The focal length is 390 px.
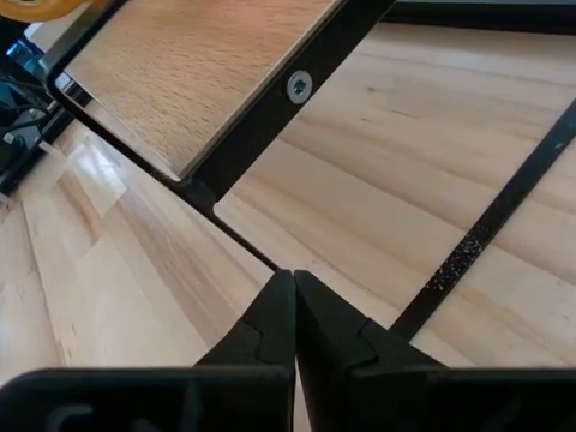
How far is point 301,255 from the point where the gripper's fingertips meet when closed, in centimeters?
14.1

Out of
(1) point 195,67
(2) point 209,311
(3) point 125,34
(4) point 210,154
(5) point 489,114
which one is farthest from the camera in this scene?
(2) point 209,311

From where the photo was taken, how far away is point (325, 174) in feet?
0.91

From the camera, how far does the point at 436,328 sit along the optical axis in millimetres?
190

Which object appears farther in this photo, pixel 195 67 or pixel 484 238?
pixel 484 238

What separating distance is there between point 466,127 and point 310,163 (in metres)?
0.10

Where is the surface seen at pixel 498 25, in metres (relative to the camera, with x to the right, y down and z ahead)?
(0.142, -0.129, 0.273)

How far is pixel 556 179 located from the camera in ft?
0.66

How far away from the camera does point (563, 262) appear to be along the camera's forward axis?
0.18 metres

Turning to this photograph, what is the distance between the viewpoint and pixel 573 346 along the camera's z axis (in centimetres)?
16.2

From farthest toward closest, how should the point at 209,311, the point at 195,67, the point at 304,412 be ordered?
the point at 209,311 → the point at 304,412 → the point at 195,67

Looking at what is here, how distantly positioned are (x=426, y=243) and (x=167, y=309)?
185 mm

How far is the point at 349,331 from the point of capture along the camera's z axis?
71 millimetres

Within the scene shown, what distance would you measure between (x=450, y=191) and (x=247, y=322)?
7.20 inches

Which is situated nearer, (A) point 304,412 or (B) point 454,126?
(A) point 304,412

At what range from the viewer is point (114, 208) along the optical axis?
1.309 feet

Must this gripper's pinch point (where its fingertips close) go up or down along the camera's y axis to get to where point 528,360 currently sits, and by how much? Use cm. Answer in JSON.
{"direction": "down", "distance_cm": 4.0}

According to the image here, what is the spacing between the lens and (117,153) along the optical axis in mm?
465

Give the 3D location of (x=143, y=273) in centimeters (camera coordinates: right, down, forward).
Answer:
(-12.1, 4.8, 31.9)

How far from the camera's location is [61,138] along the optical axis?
1.940 feet

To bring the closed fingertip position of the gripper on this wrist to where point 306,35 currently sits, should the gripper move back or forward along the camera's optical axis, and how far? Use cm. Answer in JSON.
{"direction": "back", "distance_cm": 1.9}

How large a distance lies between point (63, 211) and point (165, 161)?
43.9 cm

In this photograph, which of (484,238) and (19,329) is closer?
(484,238)

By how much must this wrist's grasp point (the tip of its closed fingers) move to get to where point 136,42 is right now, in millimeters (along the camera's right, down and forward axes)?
(-61, -86, 37)

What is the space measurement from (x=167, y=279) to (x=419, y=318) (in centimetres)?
19.0

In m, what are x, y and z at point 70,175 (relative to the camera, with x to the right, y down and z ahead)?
(-0.291, -0.054, 0.502)

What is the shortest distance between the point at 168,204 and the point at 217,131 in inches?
11.13
